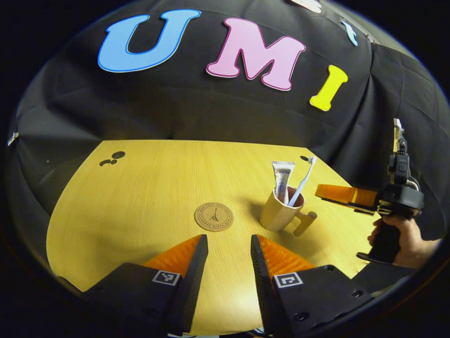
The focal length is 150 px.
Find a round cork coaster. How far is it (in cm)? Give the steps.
Location: (212, 214)
Endpoints: (194, 216), (233, 216)
Size in pixels = 233 - 194 = 39 px
Actual size: about 9.2 cm
Distance from the camera = focal length * actual size / size in pixels = 150 * 9.2 / 39 = 35.4 cm
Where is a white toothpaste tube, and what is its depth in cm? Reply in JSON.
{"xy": [283, 167], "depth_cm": 30.5}
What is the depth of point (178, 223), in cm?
30.9
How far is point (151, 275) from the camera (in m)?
0.061
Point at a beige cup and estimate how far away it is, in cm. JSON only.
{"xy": [278, 214], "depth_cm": 31.1}
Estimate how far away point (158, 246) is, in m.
0.247
